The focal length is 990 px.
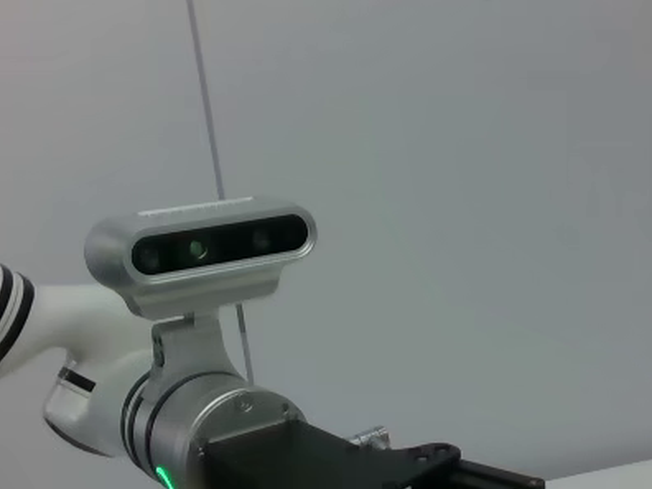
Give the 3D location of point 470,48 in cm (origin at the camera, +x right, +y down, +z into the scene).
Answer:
(11.9, -16.1, 82.4)

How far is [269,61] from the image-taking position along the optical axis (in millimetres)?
800

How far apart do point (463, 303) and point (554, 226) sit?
4.04 inches

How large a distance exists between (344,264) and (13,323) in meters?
0.357

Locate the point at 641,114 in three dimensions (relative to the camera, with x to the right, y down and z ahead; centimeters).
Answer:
(27.0, -11.1, 84.8)

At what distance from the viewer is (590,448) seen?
863 millimetres

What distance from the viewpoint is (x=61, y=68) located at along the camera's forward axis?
77.8 centimetres

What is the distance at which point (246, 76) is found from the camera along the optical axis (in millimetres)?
798

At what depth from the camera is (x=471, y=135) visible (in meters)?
0.830

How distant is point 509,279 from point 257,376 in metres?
0.228

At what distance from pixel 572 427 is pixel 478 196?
220 millimetres

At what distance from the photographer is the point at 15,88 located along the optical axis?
0.775m

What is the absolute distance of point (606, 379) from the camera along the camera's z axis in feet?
2.825

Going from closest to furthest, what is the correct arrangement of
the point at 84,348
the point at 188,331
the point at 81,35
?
the point at 188,331 < the point at 84,348 < the point at 81,35

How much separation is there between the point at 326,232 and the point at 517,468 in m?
0.266

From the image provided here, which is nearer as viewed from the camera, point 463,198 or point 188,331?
point 188,331

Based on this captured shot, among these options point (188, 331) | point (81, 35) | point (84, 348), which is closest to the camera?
point (188, 331)

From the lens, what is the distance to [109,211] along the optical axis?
790mm

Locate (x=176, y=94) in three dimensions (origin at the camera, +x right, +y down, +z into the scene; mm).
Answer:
(-115, -116, 791)

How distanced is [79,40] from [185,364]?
0.439 meters

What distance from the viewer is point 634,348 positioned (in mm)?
862

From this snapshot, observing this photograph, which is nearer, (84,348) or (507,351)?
(84,348)
